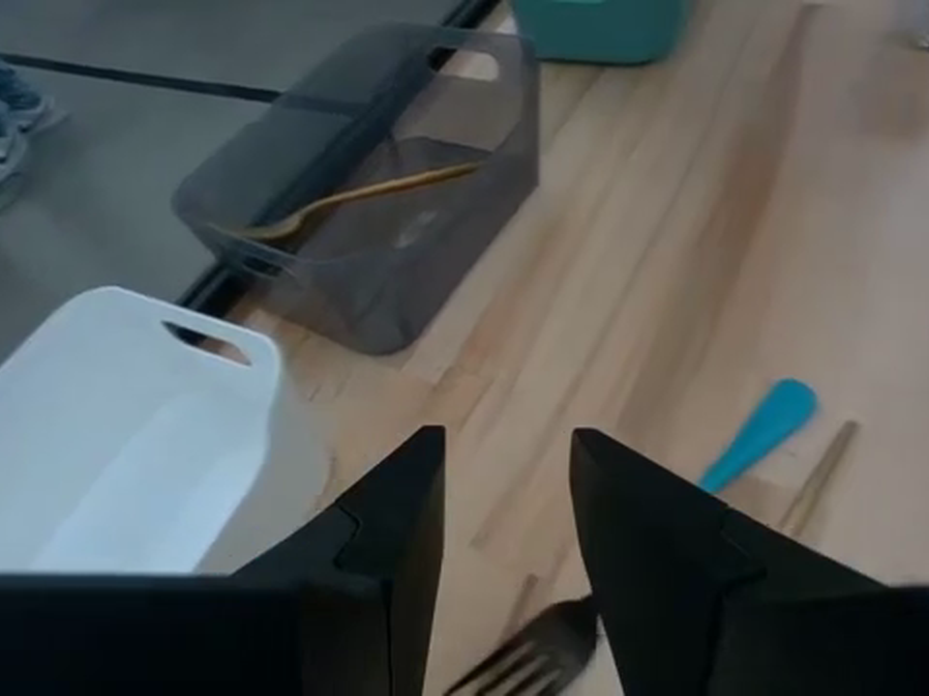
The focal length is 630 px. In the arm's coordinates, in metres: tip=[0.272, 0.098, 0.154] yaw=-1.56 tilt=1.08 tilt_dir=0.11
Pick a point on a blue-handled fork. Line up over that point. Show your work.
Blue-handled fork: at (759, 434)
Where the gripper would land: (575, 692)
Error right in the picture ~ 0.092 m
Error up in the picture ~ 0.096 m
Picture right, in the arm's axes = (cos(yaw), sin(yaw)) = (cos(-1.56), sin(-1.56)) = (0.011, -1.000)
Picture up, in the arm's axes = (-sin(yaw), cos(yaw)) = (1.000, 0.011)
Move = error right * picture right + error up * picture up = 0.092 * (0.011, -1.000) + 0.096 * (1.000, 0.011) = (0.097, -0.091) m
Target = tip + move = (0.272, 0.098) + (0.097, -0.091) = (0.369, 0.007) m
Length of the move = sqrt(0.097**2 + (-0.091)**2) = 0.133 m
Already lined up (within 0.02 m)? 0.133 >= 0.02, so no
